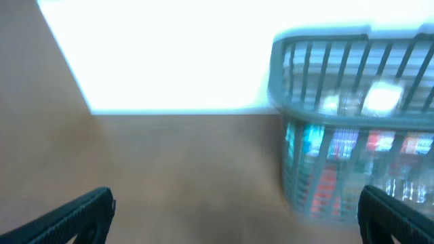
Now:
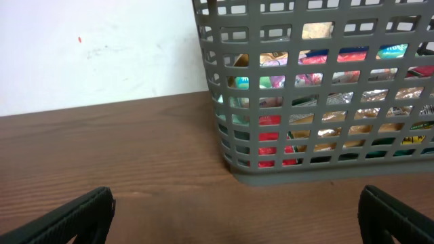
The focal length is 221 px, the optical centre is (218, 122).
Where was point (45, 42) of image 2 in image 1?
[152, 66]
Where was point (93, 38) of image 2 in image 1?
[188, 66]
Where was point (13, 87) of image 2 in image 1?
[127, 94]
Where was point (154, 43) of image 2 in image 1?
[234, 73]
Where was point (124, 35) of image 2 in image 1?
[211, 65]
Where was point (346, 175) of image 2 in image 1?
hidden
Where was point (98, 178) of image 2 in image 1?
[189, 187]
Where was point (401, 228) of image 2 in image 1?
on the gripper
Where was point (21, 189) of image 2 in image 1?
[141, 184]
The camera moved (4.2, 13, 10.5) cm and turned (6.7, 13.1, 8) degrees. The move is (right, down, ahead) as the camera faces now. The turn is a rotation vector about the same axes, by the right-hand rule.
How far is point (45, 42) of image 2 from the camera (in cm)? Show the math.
Match in image 1: (152, 66)
Lens distortion: small
Corrected for the turn = (152, 66) rotated by (-6.7, -13.1, -8) degrees = (88, 103)
Parallax in y = 103 - 42 = 61 px
Pixels from centre = 103 - 122 = -19 px
Depth = (focal length * move down - pixels from centre * move ahead) / parallax = (221 * 13 - (-19) * 10.5) / 61 = (2873 - (-199.5)) / 61 = 3072.5 / 61 = 50.4 cm
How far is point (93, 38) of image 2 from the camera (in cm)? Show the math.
Match in image 1: (188, 66)
Lens distortion: small
Corrected for the turn = (188, 66) rotated by (-6.7, -13.1, -8) degrees = (129, 99)
Parallax in y = 99 - 38 = 61 px
Pixels from centre = 99 - 122 = -23 px
Depth = (focal length * move down - pixels from centre * move ahead) / parallax = (221 * 13 - (-23) * 10.5) / 61 = (2873 - (-241.5)) / 61 = 3114.5 / 61 = 51.1 cm
